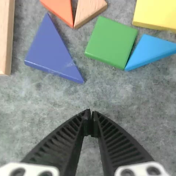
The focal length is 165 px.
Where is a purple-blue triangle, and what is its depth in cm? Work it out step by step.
Location: (52, 53)
Endpoints: (30, 66), (66, 47)
Size in pixels = √((66 - 30)² + (66 - 47)²) = 41 px
Actual size ≈ 3.2 cm
Depth = focal length × actual size / size in pixels = 165 × 3.2 / 41 = 12.9 cm
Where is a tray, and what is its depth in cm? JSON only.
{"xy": [1, 44], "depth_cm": 13.0}
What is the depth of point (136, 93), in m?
0.135
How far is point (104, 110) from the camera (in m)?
0.133
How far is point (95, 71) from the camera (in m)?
0.136
